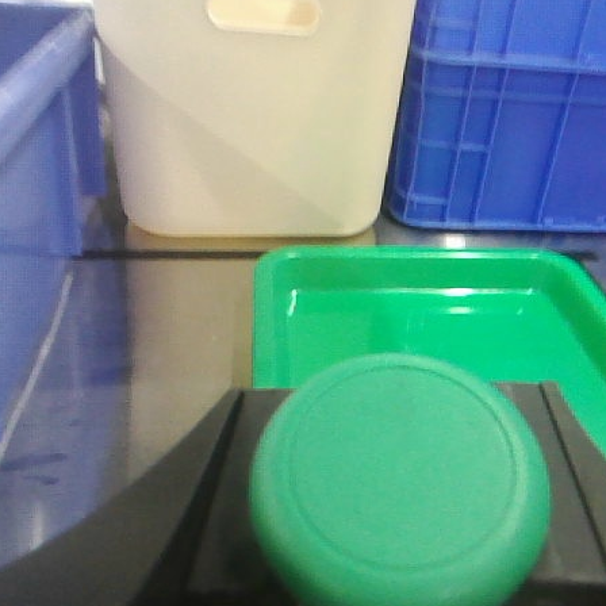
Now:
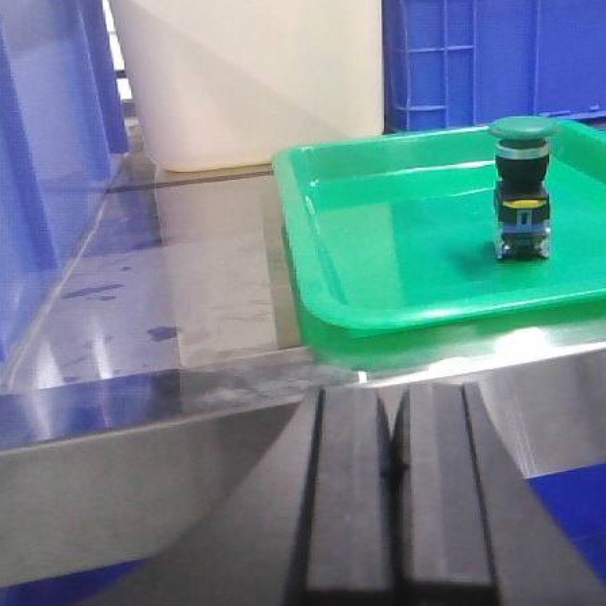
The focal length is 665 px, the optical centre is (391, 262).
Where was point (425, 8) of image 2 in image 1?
[445, 104]
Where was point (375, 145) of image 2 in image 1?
[363, 260]
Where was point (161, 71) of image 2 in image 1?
[148, 140]
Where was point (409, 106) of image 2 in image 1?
[410, 192]
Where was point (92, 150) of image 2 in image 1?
[60, 229]
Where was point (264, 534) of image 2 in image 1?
out of view
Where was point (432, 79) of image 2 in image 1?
[438, 172]
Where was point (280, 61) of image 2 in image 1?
[280, 146]
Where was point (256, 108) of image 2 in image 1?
[246, 188]
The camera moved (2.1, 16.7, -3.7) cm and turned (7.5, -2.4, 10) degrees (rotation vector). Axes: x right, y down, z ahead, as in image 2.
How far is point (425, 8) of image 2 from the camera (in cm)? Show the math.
Match in image 1: (445, 104)
Lens distortion: small
With the camera's turn undone = (445, 104) rotated by (-7.5, 2.4, -10) degrees = (451, 184)
Shift in y = 184 - 8 = 176 px
Pixels from centre = 184 - 262 = -78 px
Depth = (focal length × move down - pixels from centre × move ahead) / shift = (665 × 16.7 - (-78) × (-3.7)) / 176 = (11105.5 - 288.6) / 176 = 10816.9 / 176 = 61.5 cm
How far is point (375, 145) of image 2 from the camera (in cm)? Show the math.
Match in image 1: (363, 260)
Lens distortion: small
With the camera's turn undone = (363, 260) rotated by (-7.5, 2.4, -10) degrees = (398, 350)
Shift in y = 350 - 145 = 205 px
Pixels from centre = 350 - 262 = 88 px
Depth = (focal length × move down - pixels from centre × move ahead) / shift = (665 × 16.7 - 88 × (-3.7)) / 205 = (11105.5 - (-325.6)) / 205 = 11431.1 / 205 = 55.8 cm
